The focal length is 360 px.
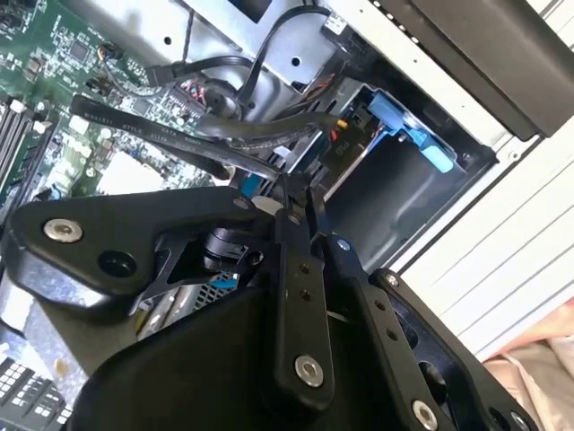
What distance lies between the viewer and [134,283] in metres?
0.067

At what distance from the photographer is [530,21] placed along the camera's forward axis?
13.4 centimetres

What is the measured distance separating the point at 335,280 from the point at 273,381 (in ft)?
0.165

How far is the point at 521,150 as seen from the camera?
5.95 inches

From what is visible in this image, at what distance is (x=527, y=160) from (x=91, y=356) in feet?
1.238

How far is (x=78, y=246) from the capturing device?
67 millimetres

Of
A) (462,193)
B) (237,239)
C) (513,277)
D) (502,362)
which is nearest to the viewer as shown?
(237,239)

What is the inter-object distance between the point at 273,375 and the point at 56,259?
43 mm

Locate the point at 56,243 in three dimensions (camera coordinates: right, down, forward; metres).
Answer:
(-0.042, 0.005, 0.065)

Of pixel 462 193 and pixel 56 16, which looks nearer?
pixel 462 193

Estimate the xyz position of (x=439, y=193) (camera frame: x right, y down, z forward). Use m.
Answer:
(0.081, -0.011, 0.187)

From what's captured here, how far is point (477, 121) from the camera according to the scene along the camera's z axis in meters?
0.146

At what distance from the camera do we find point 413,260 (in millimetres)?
176

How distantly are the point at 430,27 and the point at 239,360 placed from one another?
5.23 inches

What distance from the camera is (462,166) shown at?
0.556 ft

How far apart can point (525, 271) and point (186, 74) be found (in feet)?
1.272

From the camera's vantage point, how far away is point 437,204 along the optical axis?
0.181 meters

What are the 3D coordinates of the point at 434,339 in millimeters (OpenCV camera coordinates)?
(40, 34, 96)

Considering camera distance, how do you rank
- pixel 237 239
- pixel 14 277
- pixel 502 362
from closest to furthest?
pixel 14 277, pixel 237 239, pixel 502 362

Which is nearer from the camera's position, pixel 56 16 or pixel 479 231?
pixel 56 16

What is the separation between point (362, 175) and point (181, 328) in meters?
0.225

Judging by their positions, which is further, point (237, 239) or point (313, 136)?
point (313, 136)

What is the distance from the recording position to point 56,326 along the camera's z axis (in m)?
0.061
